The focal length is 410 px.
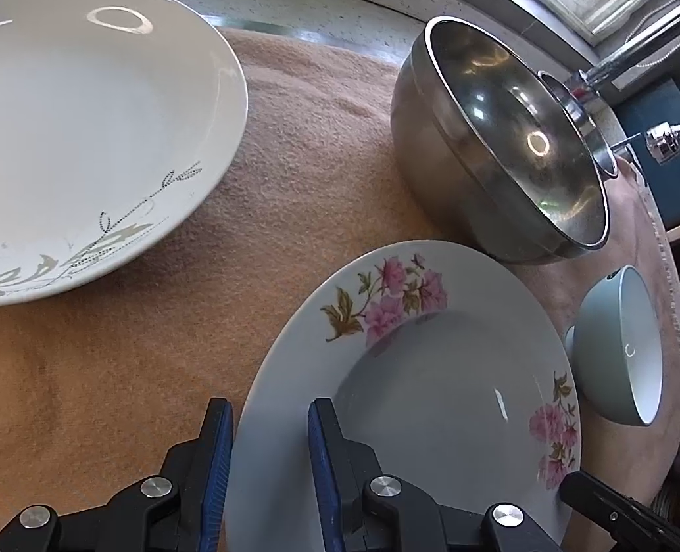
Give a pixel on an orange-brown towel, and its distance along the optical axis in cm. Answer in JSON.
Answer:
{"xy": [16, 394], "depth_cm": 9.9}

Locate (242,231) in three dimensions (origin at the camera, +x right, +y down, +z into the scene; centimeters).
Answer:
(-3.9, -1.8, 16.2)

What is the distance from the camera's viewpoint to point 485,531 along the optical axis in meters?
0.07

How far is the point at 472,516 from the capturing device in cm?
7.3

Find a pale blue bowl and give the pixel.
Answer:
[619,347]

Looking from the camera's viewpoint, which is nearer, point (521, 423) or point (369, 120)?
point (521, 423)

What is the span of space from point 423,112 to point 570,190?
0.410ft

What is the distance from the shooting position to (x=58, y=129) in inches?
5.32

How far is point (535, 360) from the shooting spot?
0.20 meters

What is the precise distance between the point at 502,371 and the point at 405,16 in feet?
1.28

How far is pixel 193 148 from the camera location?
0.15 m

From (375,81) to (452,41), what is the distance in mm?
65

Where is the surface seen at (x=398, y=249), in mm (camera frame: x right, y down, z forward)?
(24, -11, 161)

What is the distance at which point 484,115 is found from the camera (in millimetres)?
222

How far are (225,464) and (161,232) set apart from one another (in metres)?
0.07

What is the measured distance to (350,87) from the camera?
23.2 centimetres

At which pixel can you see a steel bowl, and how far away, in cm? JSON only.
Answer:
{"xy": [503, 138], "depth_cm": 22.7}

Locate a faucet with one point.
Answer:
(667, 33)

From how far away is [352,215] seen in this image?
0.19 meters

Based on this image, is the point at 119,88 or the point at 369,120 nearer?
the point at 119,88

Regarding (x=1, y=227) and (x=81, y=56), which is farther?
(x=81, y=56)
